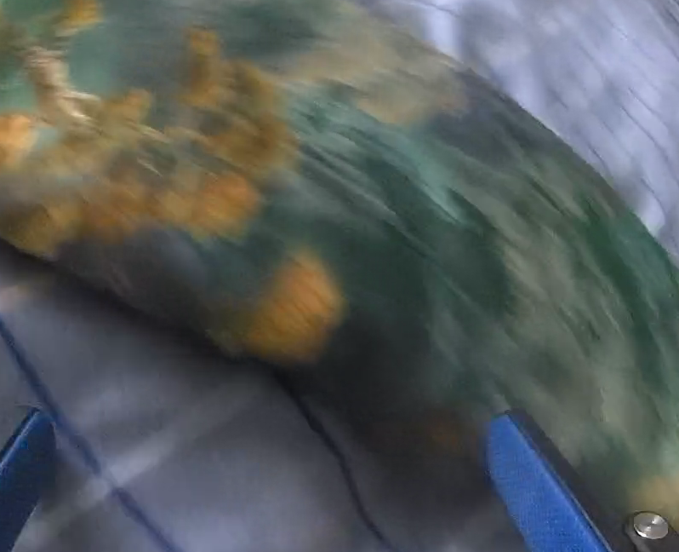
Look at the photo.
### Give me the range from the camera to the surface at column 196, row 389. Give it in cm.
12.5 cm

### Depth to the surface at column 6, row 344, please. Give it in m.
0.100 m

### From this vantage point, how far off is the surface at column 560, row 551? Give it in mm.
80 mm

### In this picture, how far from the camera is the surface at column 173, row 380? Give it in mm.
123 mm

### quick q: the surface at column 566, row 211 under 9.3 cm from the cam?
Nope

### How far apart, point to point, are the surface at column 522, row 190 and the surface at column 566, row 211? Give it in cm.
2.5 cm

